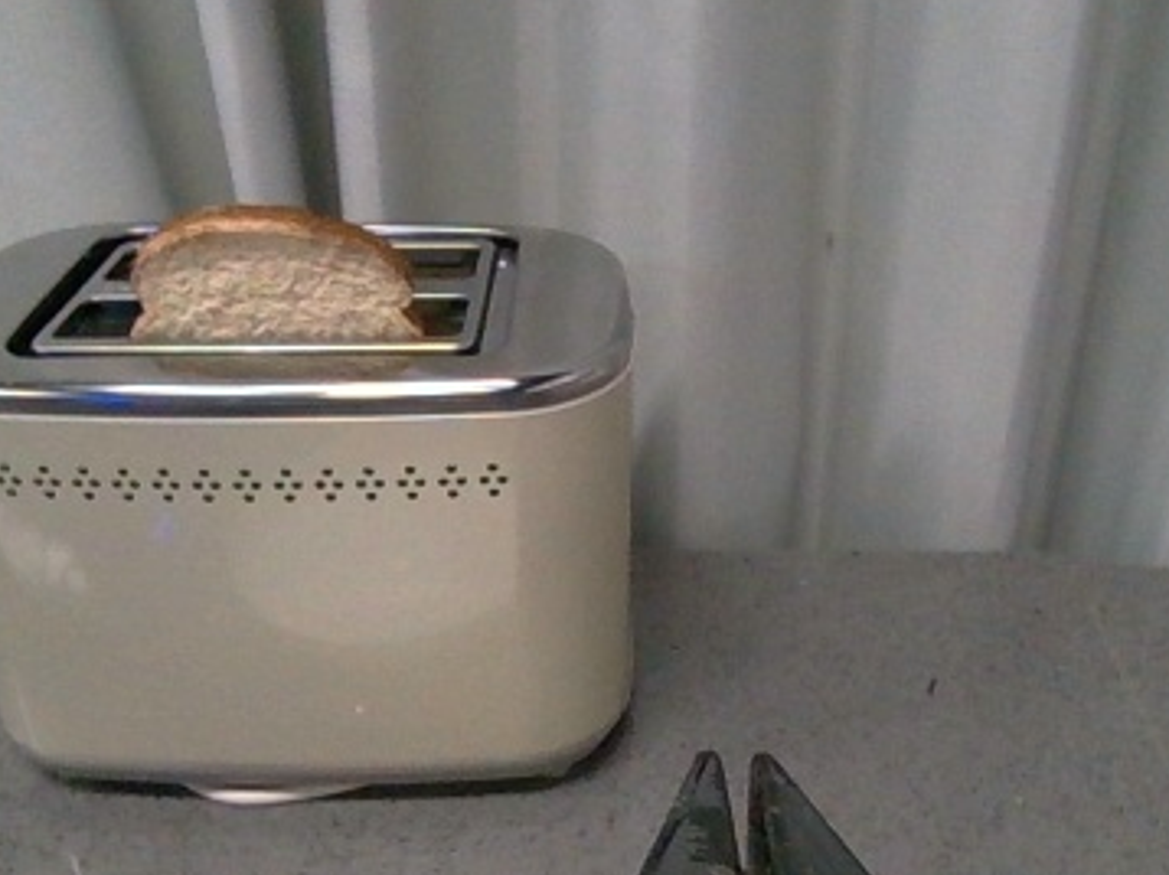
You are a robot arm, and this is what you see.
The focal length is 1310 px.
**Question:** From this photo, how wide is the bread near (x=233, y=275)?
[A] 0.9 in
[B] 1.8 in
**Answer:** B

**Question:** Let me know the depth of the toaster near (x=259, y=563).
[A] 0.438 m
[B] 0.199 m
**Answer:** A

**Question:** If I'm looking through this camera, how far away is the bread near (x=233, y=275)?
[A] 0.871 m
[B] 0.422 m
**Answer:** B

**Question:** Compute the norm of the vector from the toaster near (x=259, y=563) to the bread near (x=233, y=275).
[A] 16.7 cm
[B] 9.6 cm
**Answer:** B

